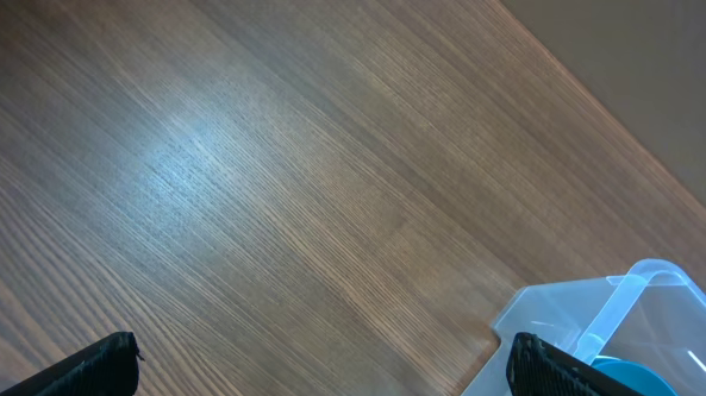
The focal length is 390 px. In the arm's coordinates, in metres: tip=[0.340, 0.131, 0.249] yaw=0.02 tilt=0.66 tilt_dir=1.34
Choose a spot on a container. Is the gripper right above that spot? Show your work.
Container: at (623, 301)
Going straight down, the gripper lands at: (271, 303)
Offset right in the image ≈ 0.229 m
Offset up in the image ≈ 0.006 m
Image right, in the arm's axes = (cos(yaw), sin(yaw)) = (cos(0.02), sin(0.02)) = (1.000, 0.020)
Image up, in the arm's axes = (-sin(yaw), cos(yaw)) = (-0.020, 1.000)
Move = offset right × image right + offset up × image up = 0.229 × (1.000, 0.020) + 0.006 × (-0.020, 1.000) = (0.229, 0.011) m
Target = tip + move = (0.340, 0.131) + (0.229, 0.011) = (0.569, 0.142) m
Length of the move = √(0.229² + 0.011²) = 0.229 m
Lined up (within 0.02 m)? 0.229 ≥ 0.02, so no
